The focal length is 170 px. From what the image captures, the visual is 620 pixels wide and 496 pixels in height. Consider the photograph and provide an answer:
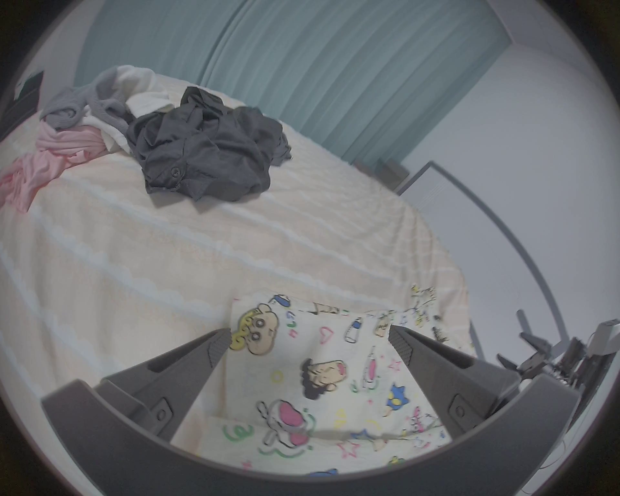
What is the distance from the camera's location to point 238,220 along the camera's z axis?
229 mm

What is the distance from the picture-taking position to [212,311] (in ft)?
0.455

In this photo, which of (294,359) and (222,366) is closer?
(222,366)

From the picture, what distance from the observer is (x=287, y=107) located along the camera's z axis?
0.989m

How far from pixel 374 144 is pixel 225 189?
155.5cm

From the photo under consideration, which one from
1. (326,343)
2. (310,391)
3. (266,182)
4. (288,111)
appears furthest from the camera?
(288,111)

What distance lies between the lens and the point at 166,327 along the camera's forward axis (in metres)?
0.107

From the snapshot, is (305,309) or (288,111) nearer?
(305,309)

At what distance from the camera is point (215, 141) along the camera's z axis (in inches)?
8.57

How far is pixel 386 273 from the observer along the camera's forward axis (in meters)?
0.373

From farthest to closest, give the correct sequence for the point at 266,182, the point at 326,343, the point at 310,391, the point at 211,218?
1. the point at 266,182
2. the point at 211,218
3. the point at 326,343
4. the point at 310,391

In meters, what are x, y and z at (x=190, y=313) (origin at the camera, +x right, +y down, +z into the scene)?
(-0.107, 0.059, 0.126)

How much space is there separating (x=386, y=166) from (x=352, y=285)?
1.464 metres

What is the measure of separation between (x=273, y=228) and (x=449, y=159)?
147.1cm

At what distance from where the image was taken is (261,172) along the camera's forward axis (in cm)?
29.9

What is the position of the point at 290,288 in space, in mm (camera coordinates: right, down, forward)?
(-24, 51, 206)

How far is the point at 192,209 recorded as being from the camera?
193mm

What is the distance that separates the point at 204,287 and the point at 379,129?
5.393ft

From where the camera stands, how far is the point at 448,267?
515mm

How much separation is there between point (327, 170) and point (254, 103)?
89.0 cm

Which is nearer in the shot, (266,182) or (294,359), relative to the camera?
(294,359)

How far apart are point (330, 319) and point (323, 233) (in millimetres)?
177

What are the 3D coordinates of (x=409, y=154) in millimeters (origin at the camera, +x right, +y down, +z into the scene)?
(948, -885, 1305)
